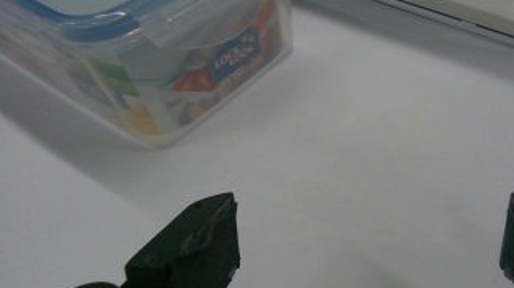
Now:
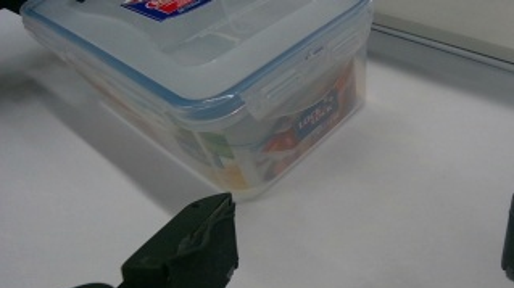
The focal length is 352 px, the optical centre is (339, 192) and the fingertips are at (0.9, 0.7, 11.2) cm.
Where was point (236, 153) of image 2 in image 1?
[140, 90]
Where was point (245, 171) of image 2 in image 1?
[155, 112]
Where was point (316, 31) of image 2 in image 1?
out of view
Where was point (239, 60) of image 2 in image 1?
out of view
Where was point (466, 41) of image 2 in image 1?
out of view
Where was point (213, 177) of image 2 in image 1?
[119, 121]
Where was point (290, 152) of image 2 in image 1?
[208, 94]
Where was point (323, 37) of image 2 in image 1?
out of view
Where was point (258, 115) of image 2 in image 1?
[160, 42]
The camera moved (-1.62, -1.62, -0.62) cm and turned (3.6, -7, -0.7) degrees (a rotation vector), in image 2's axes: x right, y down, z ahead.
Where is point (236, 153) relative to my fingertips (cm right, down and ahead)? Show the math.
Same point in image 1: (140, 90)
Lens distortion: small
Without the rotation = (140, 90) rotated by (-3.6, 7, 0.7) degrees = (197, 117)
Parallax in x = 197 - 236 = -39 px
Pixels from centre = 197 - 339 = -142 px
Depth = (focal length * move right - pixels from centre * move ahead) / parallax = (352 * (-1.62) - (-142) * (-0.62)) / (-39) = (-570.24 - 88.04) / (-39) = -658.28 / (-39) = 16.9 cm
Right of the camera = (x - centre x) * depth / focal length = (236 - 339) * 16.9 / 352 = -4.9 cm
Down from the camera = (y - centre y) * depth / focal length = (153 - 192) * 16.9 / 352 = -1.9 cm
Offset = (right, down, depth) - fingertips = (-4.9, -1.9, 16.9) - (0.9, 0.7, 11.2) = (-5.8, -2.6, 5.7) cm
Between the fingers? no
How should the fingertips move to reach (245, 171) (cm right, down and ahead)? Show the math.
Same point in image 1: (155, 112)
Lens distortion: small
Without the rotation = (155, 112) rotated by (-3.6, 7, 0.7) degrees = (209, 137)
Parallax in x = 209 - 245 = -36 px
Pixels from centre = 209 - 339 = -130 px
Depth = (focal length * move right - pixels from centre * move ahead) / parallax = (352 * (-1.62) - (-130) * (-0.62)) / (-36) = (-570.24 - 80.6) / (-36) = -650.84 / (-36) = 18.1 cm
Right of the camera = (x - centre x) * depth / focal length = (245 - 339) * 18.1 / 352 = -4.8 cm
Down from the camera = (y - centre y) * depth / focal length = (171 - 192) * 18.1 / 352 = -1.1 cm
Offset = (right, down, depth) - fingertips = (-4.8, -1.1, 18.1) - (0.9, 0.7, 11.2) = (-5.7, -1.8, 6.9) cm
Between the fingers? no
